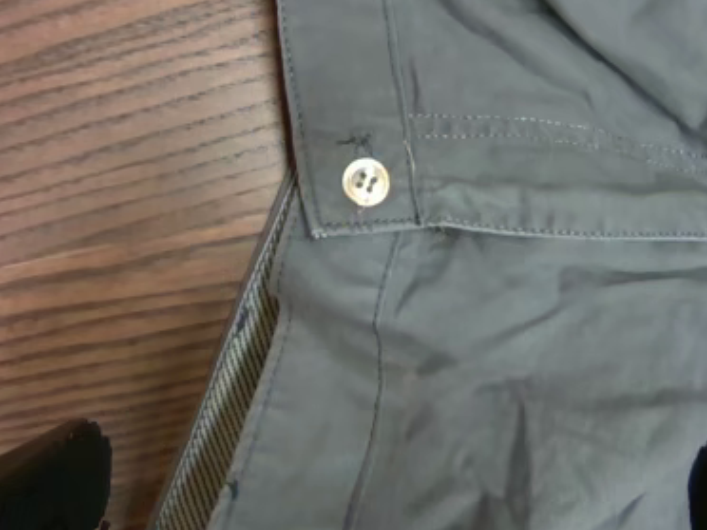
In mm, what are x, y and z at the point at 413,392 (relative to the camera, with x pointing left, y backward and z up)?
(-20, -209, -43)

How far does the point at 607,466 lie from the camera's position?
0.213 metres

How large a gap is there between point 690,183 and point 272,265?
0.160 metres

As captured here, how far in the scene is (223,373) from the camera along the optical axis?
0.636ft

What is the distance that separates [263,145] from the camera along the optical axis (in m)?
0.198

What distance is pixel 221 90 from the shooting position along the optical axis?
0.195 meters

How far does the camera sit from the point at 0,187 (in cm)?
18.5

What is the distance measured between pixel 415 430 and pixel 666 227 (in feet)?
0.394

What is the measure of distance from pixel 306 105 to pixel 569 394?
13.6 centimetres

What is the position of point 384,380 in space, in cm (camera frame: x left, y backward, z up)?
(-1.1, -20.5, -3.8)

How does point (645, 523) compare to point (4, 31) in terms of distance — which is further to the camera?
point (645, 523)

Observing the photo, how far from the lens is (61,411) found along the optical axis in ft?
0.628

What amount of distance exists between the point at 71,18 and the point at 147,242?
7.0cm

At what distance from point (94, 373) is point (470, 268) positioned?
0.123 meters

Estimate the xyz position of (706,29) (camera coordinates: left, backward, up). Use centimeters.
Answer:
(-13.7, -22.4, 9.1)

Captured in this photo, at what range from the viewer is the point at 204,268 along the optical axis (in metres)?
0.196

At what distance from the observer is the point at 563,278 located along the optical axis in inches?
8.57

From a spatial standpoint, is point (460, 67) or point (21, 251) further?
point (460, 67)

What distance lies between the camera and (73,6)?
0.187 meters

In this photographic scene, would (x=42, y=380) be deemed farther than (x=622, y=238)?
No

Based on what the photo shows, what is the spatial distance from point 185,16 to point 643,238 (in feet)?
0.576
